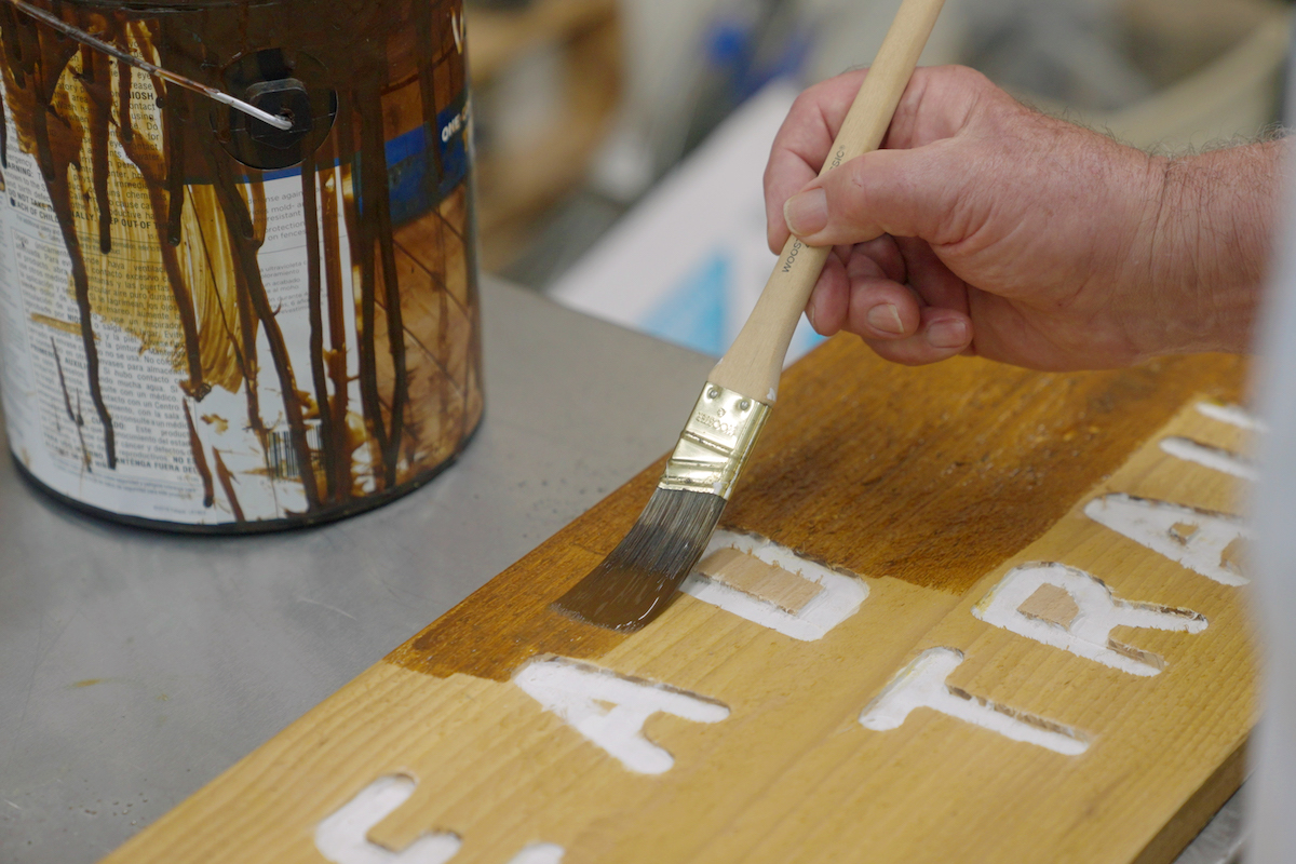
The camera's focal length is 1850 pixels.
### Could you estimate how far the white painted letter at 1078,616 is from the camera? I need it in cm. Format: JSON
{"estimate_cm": 58.8}

